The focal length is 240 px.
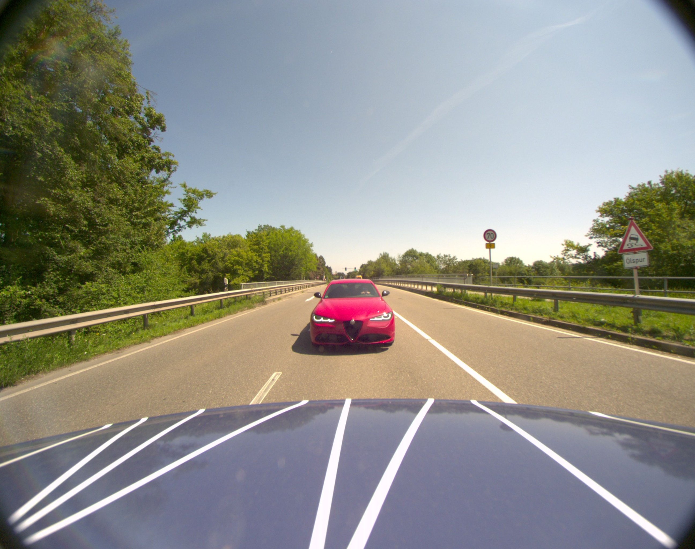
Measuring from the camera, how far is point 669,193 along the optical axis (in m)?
21.1

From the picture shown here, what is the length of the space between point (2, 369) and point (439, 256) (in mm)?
72708

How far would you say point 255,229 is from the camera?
2818 inches

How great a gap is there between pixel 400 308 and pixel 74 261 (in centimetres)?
1175

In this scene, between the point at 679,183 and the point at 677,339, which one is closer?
the point at 677,339

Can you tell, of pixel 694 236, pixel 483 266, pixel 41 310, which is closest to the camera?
pixel 41 310

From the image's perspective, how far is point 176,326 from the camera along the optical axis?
26.1 feet

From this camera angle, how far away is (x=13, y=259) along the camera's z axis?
644cm

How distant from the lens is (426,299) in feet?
52.5

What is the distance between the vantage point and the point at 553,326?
267 inches

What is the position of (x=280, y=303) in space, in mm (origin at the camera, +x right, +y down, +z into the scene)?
(-4594, 1731, 16294)

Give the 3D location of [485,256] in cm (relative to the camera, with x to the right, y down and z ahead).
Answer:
(4131, -628, 7389)

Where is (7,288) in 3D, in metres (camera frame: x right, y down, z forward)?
(-8.50, 0.28, 6.08)

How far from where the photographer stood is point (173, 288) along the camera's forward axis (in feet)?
34.6

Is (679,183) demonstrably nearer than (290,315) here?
No

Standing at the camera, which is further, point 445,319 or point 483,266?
point 483,266

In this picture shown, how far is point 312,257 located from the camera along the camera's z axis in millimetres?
57717

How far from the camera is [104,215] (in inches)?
311

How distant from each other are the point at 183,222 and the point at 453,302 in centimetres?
1918

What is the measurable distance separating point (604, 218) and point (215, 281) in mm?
55887

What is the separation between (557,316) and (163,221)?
56.9ft

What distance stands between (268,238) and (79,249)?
163 ft

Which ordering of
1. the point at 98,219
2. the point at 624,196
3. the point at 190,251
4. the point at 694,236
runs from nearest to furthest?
the point at 98,219 → the point at 694,236 → the point at 624,196 → the point at 190,251
